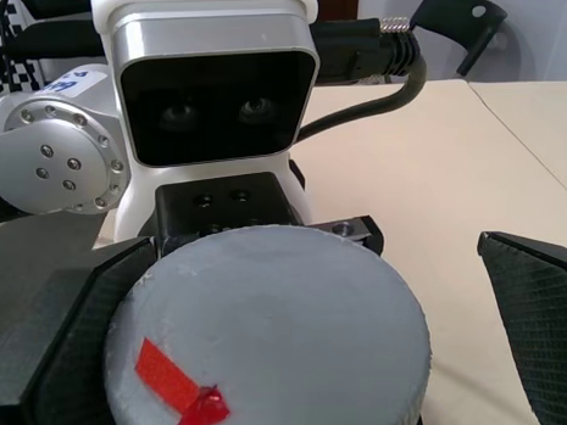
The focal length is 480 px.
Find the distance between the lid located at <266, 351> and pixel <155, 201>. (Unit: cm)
7.6 cm
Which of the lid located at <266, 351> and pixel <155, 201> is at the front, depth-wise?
the lid located at <266, 351>
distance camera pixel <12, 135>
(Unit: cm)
19.5 cm
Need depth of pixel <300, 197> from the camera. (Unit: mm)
141 mm
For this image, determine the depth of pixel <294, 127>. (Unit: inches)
4.8 in
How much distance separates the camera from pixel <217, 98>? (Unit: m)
0.105 m
